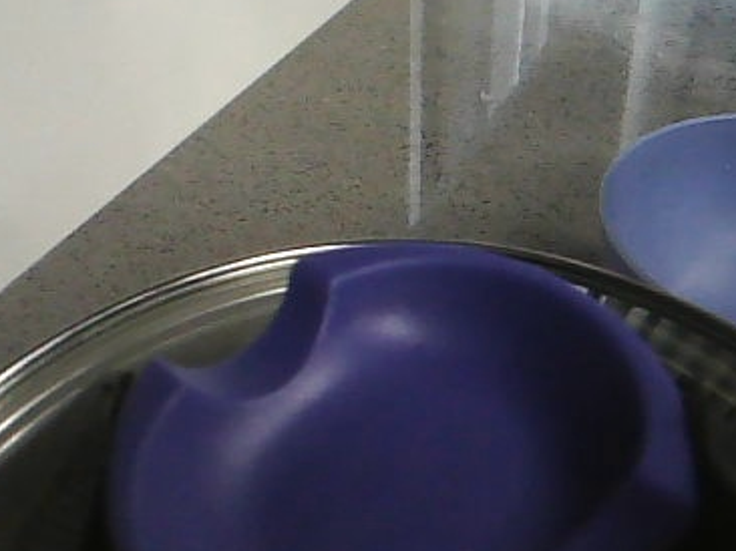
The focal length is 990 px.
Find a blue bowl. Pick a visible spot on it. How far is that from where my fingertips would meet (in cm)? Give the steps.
Where the fingertips would meet: at (392, 449), depth: about 11.6 cm
Blue bowl: at (427, 489), depth: about 11.0 cm
Forward = object depth - fingertip depth = 11.0 - 11.6 = -0.6 cm
Right of the fingertips: about 0.4 cm
Down from the fingertips: about 0.3 cm
Total distance = sqrt(forward^2 + right^2 + down^2) = sqrt((-0.6)^2 + 0.4^2 + 0.3^2) = 0.8 cm
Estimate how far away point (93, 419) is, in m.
0.107
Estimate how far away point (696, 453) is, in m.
0.104
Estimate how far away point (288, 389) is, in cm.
11.7
